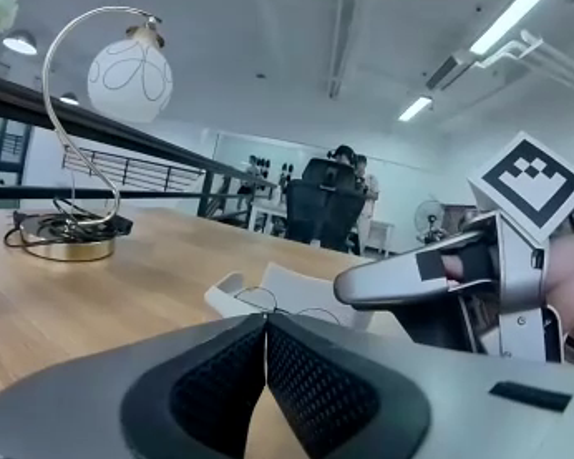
Find the distance between pixel (x=63, y=259) and the camera.
[A] 2.3 ft
[B] 0.9 ft
[C] 1.4 ft

B

Find the distance between pixel (x=233, y=19) and the camera.
[A] 15.2 ft
[B] 9.9 ft

B

Find the distance between pixel (x=287, y=136) and the camera.
[A] 165.5 ft
[B] 38.0 ft
[C] 18.2 ft
[D] 79.3 ft

C

Find the distance between pixel (x=387, y=193) and the camera.
[A] 17.9 ft
[B] 51.0 ft
[C] 86.1 ft
[D] 30.3 ft

A

